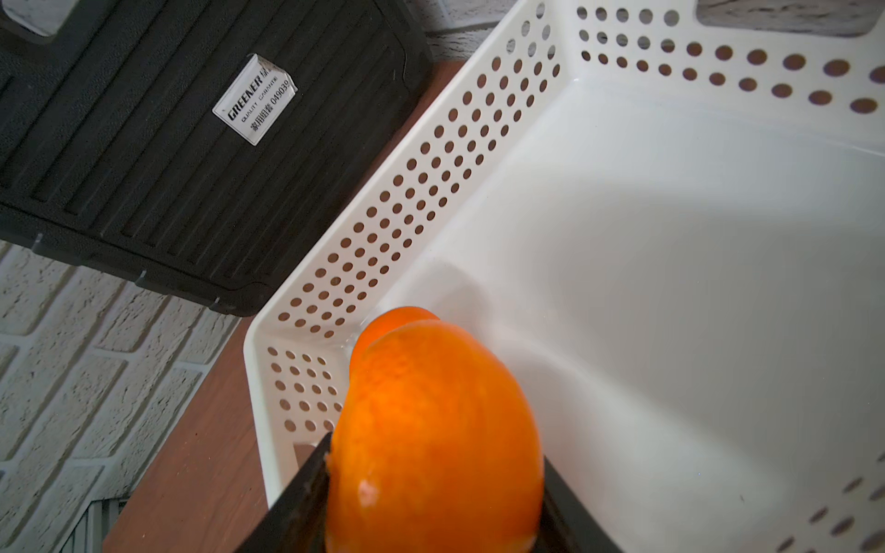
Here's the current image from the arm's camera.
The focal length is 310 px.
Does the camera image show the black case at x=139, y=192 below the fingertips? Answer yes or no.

No.

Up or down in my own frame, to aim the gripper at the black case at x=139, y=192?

Go up.

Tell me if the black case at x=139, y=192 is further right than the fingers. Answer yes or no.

No.

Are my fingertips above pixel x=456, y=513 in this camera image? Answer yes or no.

Yes.

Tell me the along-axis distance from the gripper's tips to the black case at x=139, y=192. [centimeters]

18.8 centimeters.

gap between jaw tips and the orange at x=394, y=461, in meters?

It's 0.034 meters.

